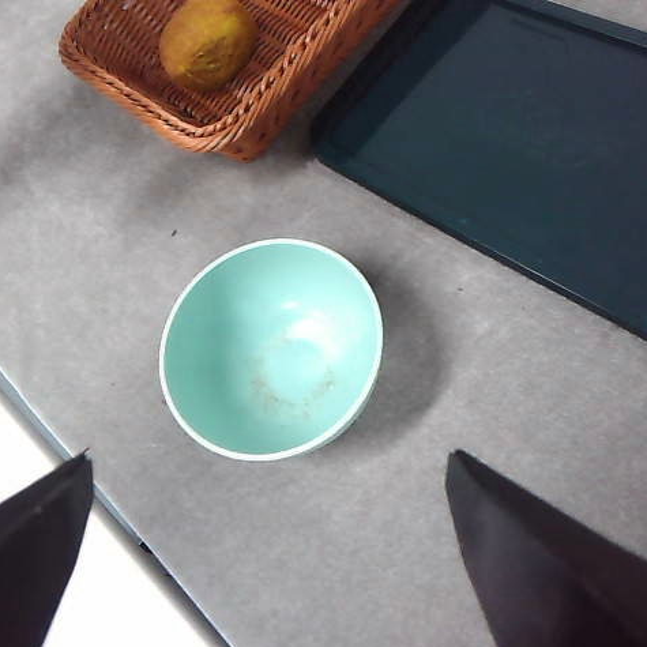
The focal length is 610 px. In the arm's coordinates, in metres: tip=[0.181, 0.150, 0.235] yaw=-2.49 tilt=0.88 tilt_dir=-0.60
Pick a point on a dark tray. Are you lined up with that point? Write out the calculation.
Dark tray: pixel (531, 162)
Going straight down, the gripper lands at: (420, 565)
Error right in the picture ≈ 0.085 m
Error up in the picture ≈ 0.214 m
Picture right, in the arm's axes = (cos(yaw), sin(yaw)) = (cos(-2.49), sin(-2.49)) = (-0.795, -0.606)
Picture up, in the arm's axes = (-sin(yaw), cos(yaw)) = (0.606, -0.795)
Move = error right * picture right + error up * picture up = 0.085 * (-0.795, -0.606) + 0.214 * (0.606, -0.795) = (0.062, -0.222) m
Goal = tip + move = (0.181, 0.150) + (0.062, -0.222) = (0.243, -0.072) m
Length of the move = sqrt(0.062^2 + (-0.222)^2) = 0.230 m
Lined up (within 0.02 m)? 0.230 >= 0.02, so no
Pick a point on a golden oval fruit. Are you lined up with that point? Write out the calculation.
Golden oval fruit: pixel (209, 41)
Going straight down, the gripper lands at: (420, 565)
Error right in the picture ≈ -0.094 m
Error up in the picture ≈ 0.312 m
Picture right, in the arm's axes = (cos(yaw), sin(yaw)) = (cos(-2.49), sin(-2.49)) = (-0.795, -0.606)
Picture up, in the arm's axes = (-sin(yaw), cos(yaw)) = (0.606, -0.795)
Move = error right * picture right + error up * picture up = -0.094 * (-0.795, -0.606) + 0.312 * (0.606, -0.795) = (0.264, -0.191) m
Goal = tip + move = (0.181, 0.150) + (0.264, -0.191) = (0.445, -0.041) m
Length of the move = sqrt(0.264^2 + (-0.191)^2) = 0.326 m
Lined up (within 0.02 m)? 0.326 >= 0.02, so no
